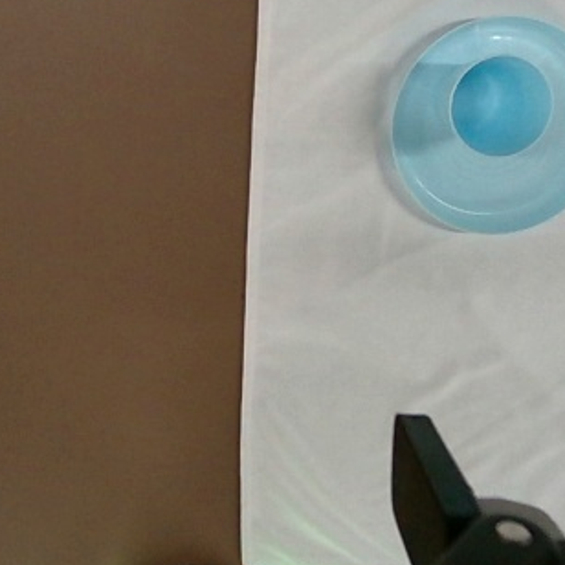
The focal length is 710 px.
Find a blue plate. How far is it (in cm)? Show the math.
Location: (501, 109)
Edge pixels: (499, 17), (499, 232)
Size in the image = 232 - 17 = 215 px
True size ≈ 18.3 cm
Distance from the camera = focal length · true size / size in the image = 710 · 18.3 / 215 = 60.4 cm
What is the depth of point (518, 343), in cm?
64.5
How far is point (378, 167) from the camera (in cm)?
61.4
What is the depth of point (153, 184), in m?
0.62
